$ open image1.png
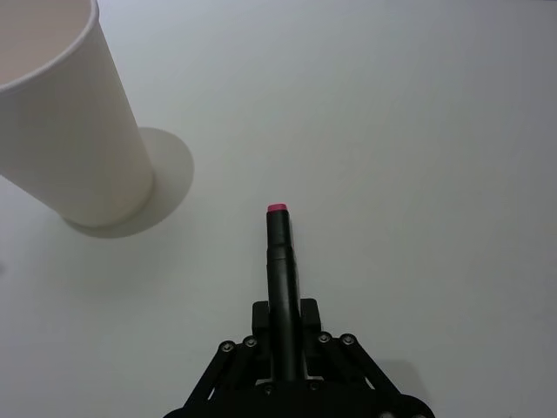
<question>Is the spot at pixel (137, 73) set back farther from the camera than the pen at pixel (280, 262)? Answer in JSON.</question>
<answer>{"answer": true}</answer>
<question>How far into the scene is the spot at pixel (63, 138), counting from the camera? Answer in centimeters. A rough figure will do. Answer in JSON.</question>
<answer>{"answer_cm": 15}</answer>
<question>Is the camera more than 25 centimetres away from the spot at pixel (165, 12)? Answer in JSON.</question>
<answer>{"answer": true}</answer>
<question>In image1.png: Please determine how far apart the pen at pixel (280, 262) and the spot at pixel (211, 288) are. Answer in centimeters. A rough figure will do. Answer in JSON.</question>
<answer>{"answer_cm": 6}</answer>
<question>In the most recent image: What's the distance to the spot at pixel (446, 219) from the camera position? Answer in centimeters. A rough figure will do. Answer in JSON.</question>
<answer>{"answer_cm": 23}</answer>
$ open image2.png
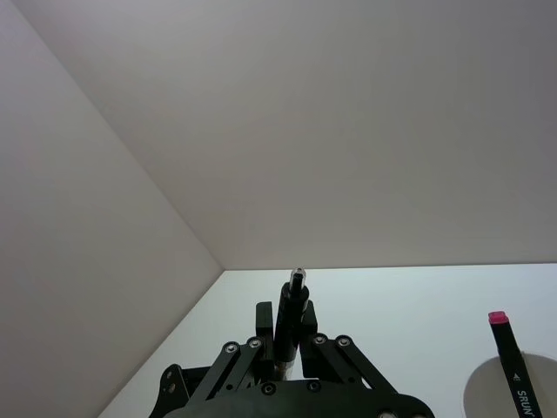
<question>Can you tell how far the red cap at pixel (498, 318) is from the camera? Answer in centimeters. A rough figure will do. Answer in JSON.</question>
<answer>{"answer_cm": 27}</answer>
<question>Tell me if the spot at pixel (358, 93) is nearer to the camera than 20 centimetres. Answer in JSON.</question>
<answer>{"answer": false}</answer>
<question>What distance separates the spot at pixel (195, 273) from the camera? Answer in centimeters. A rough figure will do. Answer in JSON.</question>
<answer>{"answer_cm": 94}</answer>
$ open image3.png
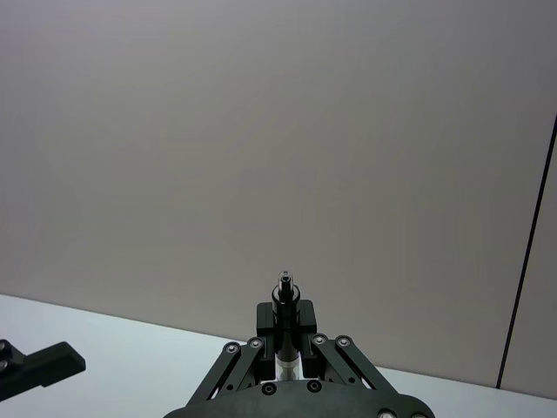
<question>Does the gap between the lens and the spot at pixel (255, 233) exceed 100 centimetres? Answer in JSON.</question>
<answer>{"answer": false}</answer>
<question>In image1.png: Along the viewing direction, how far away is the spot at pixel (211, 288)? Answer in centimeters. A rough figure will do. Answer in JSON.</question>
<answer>{"answer_cm": 21}</answer>
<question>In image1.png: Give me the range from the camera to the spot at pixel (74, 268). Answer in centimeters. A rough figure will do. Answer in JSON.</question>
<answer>{"answer_cm": 22}</answer>
